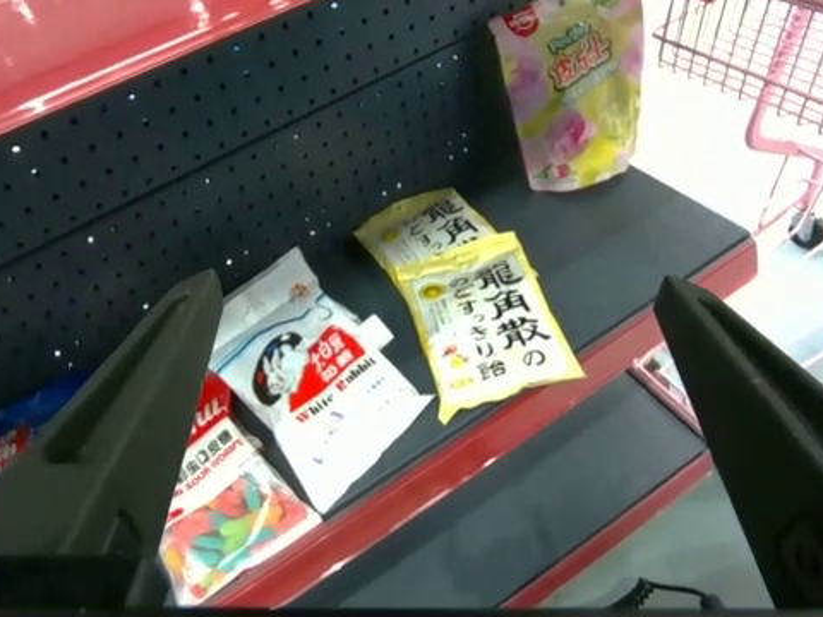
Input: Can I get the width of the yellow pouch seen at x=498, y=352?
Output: about 4.9 inches
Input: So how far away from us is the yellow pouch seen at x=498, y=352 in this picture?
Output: about 20.2 inches
